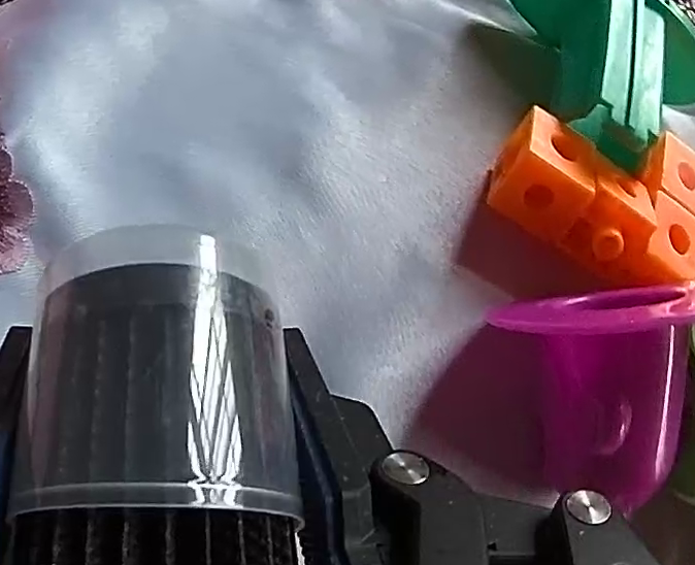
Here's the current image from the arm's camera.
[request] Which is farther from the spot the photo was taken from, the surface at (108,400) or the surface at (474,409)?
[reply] the surface at (474,409)
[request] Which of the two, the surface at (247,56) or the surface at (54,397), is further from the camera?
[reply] the surface at (247,56)
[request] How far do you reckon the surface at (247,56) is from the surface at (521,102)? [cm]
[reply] about 7.6 centimetres
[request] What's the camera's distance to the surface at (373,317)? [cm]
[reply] about 13.4 centimetres
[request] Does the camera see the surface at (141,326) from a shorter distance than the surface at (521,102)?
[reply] yes
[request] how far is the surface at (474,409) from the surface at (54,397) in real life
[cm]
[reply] about 8.6 centimetres
